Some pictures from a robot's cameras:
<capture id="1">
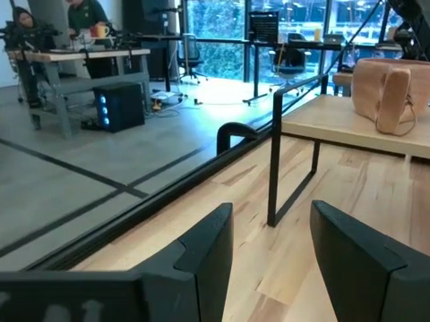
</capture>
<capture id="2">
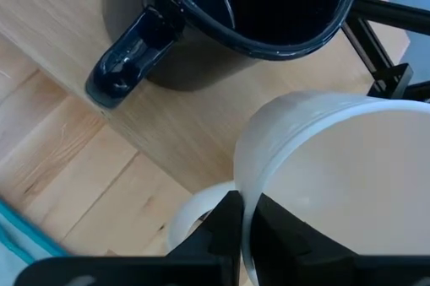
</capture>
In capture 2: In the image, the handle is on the left.
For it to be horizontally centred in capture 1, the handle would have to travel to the left.
